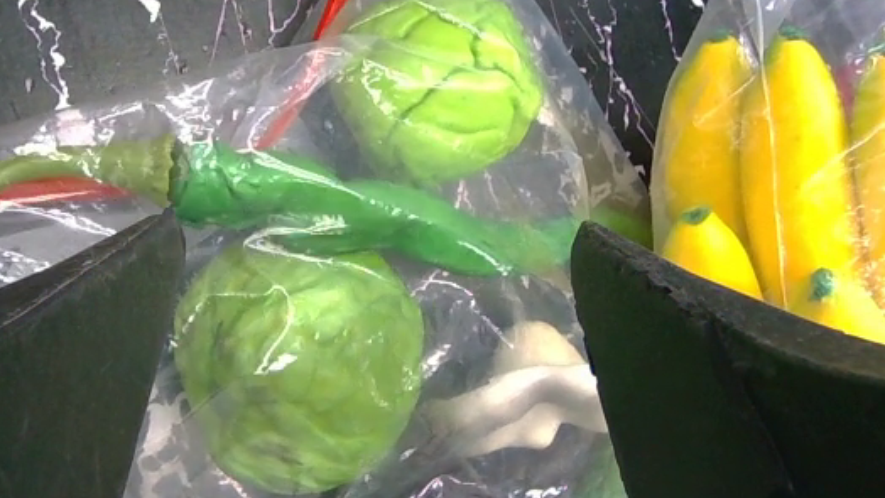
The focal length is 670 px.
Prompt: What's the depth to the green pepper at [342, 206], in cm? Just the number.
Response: 17.7

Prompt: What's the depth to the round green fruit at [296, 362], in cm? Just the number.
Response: 16.5

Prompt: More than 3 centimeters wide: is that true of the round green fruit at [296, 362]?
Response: yes

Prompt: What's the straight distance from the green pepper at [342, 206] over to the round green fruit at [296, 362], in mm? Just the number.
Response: 41

